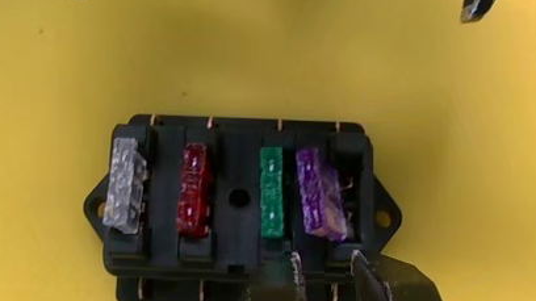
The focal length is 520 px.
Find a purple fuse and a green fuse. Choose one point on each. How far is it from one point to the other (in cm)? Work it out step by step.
Purple fuse: pixel (325, 221), depth: about 11.7 cm
Green fuse: pixel (272, 209), depth: about 12.4 cm
Difference in the image plane: about 1.2 cm
Depth difference = 12.4 - 11.7 = 0.7 cm
Distance = sqrt(difference in the image plane^2 + depth difference^2) = sqrt(1.2^2 + 0.7^2) = 1.4 cm
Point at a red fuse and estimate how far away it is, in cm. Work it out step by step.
Pixel: (196, 172)
Edge pixels: (191, 236), (198, 143)
Apparent size = sqrt((198 - 191)^2 + (236 - 143)^2) = 93 px
Real size: about 2.3 cm
Depth = focal length * real size / apparent size = 520 * 2.3 / 93 = 12.9 cm
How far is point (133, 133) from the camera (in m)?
0.124
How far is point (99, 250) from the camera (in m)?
0.138
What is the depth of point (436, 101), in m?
0.145
